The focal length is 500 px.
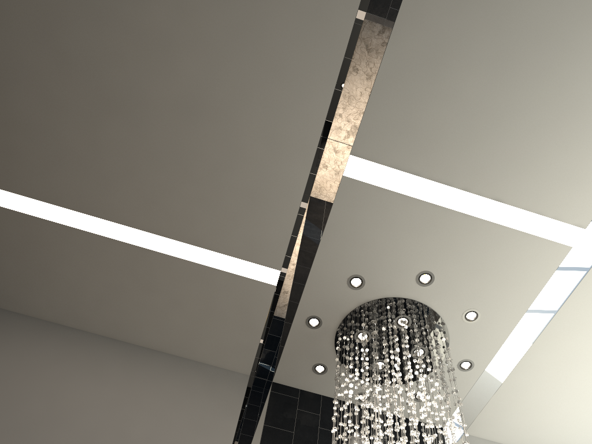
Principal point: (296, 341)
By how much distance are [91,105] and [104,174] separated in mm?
628

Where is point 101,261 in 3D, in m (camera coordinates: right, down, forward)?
(-2.14, -0.88, 5.48)

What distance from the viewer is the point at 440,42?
3.88m

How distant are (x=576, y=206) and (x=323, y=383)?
3323 millimetres

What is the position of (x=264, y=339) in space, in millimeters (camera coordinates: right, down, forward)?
(-375, -32, 5933)

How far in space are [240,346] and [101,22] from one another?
3445 mm

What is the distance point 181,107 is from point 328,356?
310cm

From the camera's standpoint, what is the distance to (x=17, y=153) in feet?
15.7

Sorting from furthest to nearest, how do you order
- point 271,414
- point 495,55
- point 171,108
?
point 271,414 → point 171,108 → point 495,55

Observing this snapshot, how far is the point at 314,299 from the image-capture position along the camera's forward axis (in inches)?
217

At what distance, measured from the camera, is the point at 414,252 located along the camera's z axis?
5028 mm

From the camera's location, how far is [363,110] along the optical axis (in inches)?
167

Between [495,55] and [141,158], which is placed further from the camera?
[141,158]

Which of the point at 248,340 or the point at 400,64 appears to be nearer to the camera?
the point at 400,64

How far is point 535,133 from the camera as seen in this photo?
4218 millimetres

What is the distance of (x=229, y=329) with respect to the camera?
589 centimetres

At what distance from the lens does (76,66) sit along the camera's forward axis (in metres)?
4.26

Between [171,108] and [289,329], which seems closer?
[171,108]

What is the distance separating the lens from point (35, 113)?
4.54 m

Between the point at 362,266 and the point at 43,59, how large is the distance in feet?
11.2

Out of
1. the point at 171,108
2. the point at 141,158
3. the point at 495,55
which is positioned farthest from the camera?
the point at 141,158

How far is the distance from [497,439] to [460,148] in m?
3.93

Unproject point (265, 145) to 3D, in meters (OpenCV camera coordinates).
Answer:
(-0.27, -1.77, 4.52)
